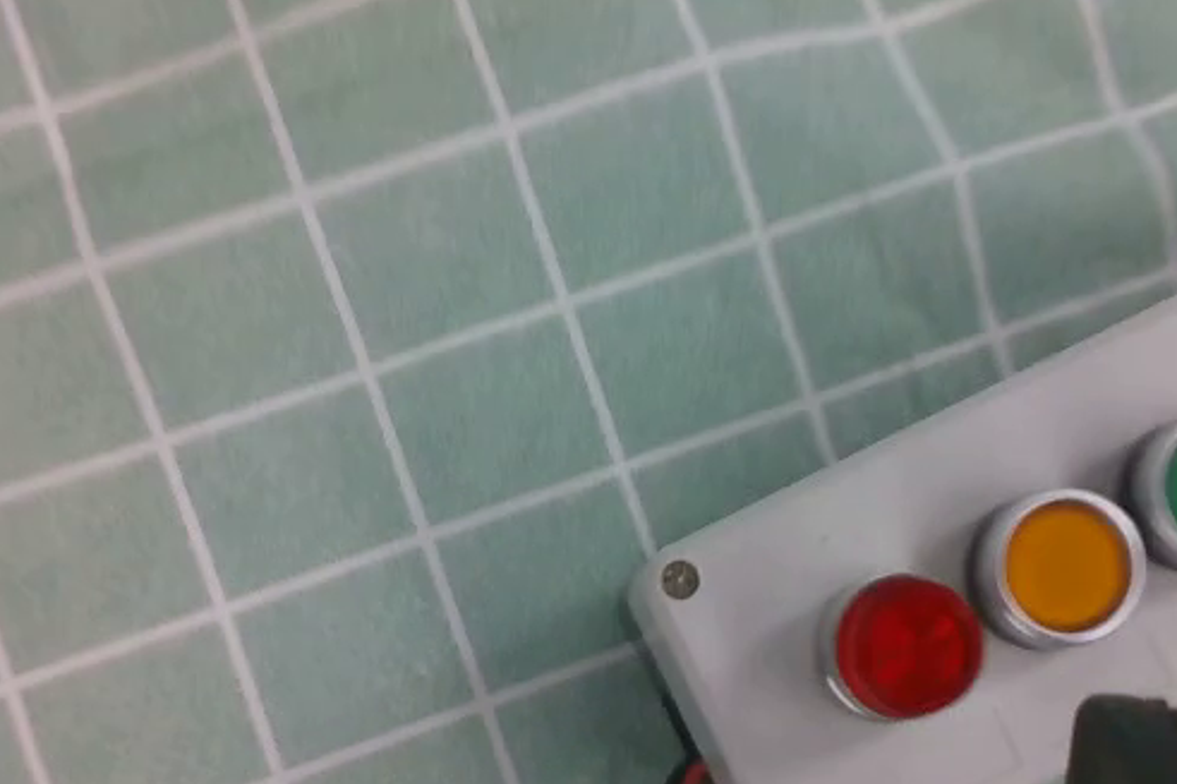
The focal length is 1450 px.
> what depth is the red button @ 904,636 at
25.1 cm.
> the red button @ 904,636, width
2.6 cm.
